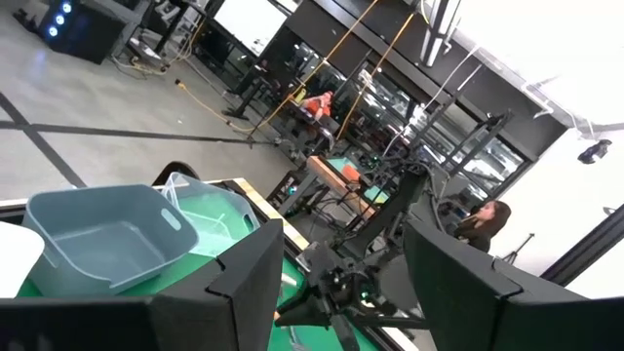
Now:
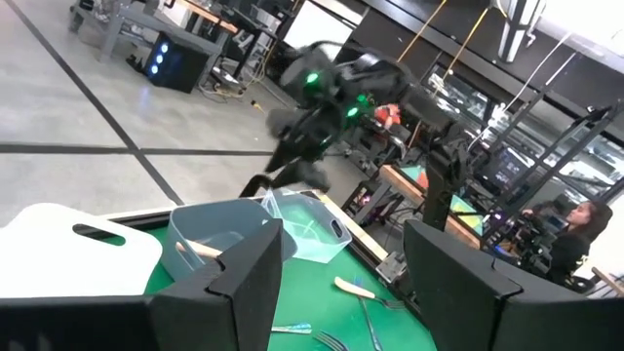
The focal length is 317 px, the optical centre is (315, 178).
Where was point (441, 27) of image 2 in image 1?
[371, 25]
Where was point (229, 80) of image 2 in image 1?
[150, 54]
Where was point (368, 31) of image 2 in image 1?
[302, 20]
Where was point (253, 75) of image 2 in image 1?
[178, 52]
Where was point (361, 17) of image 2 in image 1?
[296, 4]
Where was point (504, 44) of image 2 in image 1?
[425, 49]
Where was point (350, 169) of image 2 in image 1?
[279, 158]
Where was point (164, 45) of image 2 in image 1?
[66, 4]
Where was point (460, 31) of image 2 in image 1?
[389, 32]
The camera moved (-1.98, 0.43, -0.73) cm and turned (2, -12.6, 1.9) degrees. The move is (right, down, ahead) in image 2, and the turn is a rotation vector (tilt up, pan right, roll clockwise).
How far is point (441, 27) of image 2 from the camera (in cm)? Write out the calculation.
Match in image 1: (371, 25)
Lens distortion: small
Corrected for the turn = (371, 25) rotated by (-2, 12.6, -1.9) degrees = (440, 26)
Disparity in x = 440 - 441 = -1 px, too small to triangulate
Depth: about 465.7 cm
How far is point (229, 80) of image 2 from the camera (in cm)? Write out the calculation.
Match in image 1: (150, 54)
Lens distortion: small
Corrected for the turn = (150, 54) rotated by (-2, 12.6, -1.9) degrees = (229, 80)
Disparity in x = 229 - 229 = 0 px, too small to triangulate
Depth: about 424.9 cm
